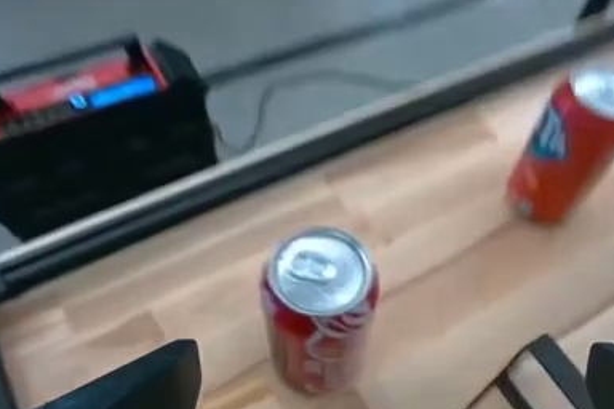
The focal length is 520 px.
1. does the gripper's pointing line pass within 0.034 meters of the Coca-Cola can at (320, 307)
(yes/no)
no
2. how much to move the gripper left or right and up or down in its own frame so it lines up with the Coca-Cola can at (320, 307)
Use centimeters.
2.5 centimeters to the left / 4.9 centimeters down
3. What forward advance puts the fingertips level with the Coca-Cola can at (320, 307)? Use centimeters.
14.0 centimeters
